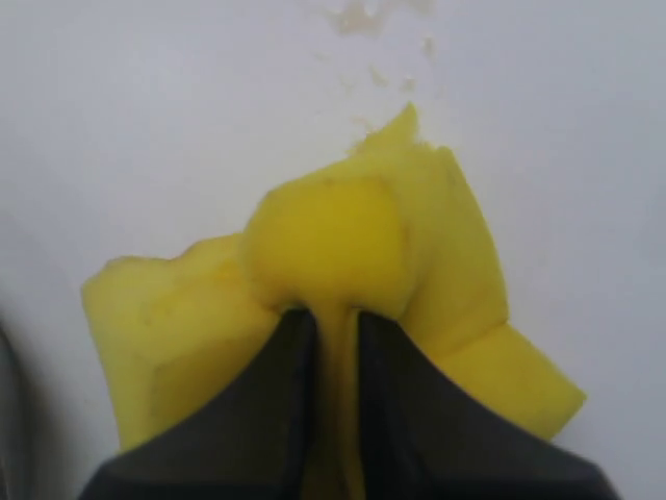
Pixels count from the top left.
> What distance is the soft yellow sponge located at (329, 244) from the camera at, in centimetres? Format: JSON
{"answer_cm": 10.7}
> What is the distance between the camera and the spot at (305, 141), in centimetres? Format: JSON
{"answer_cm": 15.7}
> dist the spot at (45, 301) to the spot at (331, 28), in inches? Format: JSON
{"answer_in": 5.5}
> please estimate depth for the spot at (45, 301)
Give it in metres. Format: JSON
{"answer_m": 0.189}
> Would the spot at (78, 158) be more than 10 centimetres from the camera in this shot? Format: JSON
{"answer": true}
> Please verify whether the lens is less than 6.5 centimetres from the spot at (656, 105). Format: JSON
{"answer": false}
